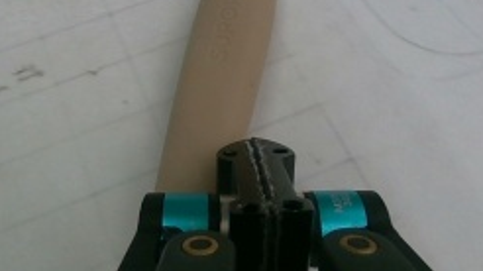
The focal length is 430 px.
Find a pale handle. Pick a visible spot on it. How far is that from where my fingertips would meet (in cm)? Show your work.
Where the fingertips would meet: at (241, 187), depth ≈ 11.2 cm
Pale handle: at (220, 73), depth ≈ 10.1 cm
Forward = object depth - fingertip depth = 10.1 - 11.2 = -1.1 cm
Right of the fingertips ≈ -0.6 cm
Down from the fingertips ≈ -2.8 cm
Straight-line distance = √(forward² + right² + down²) = √((-1.1)² + (-0.6)² + (-2.8)²) = 3.1 cm
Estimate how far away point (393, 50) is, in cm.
13.6
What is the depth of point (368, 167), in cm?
12.1
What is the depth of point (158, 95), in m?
0.131
